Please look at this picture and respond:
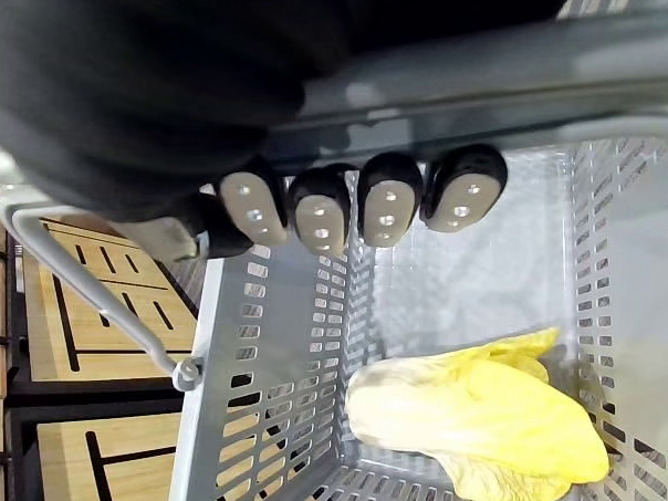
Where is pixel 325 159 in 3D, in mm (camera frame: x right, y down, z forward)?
(-2, -22, 80)

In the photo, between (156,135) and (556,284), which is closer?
(156,135)

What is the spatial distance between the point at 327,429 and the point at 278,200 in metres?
0.283

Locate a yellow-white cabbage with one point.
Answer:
(476, 418)

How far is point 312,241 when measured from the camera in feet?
0.308

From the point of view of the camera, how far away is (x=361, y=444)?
0.303 meters

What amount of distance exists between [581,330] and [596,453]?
8.2cm

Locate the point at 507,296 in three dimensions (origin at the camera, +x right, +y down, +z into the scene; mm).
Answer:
(143, 39, 281)

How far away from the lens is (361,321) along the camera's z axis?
334 mm

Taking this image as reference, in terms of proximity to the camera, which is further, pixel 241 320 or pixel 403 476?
pixel 403 476

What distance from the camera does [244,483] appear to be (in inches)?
8.55

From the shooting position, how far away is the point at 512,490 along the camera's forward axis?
0.760 feet

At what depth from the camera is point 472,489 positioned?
0.803 feet

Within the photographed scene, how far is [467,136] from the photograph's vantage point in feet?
0.233

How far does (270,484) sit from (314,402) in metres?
0.070

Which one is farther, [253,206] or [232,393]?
[232,393]

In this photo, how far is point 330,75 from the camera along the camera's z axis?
63mm

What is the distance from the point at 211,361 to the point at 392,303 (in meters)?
0.187
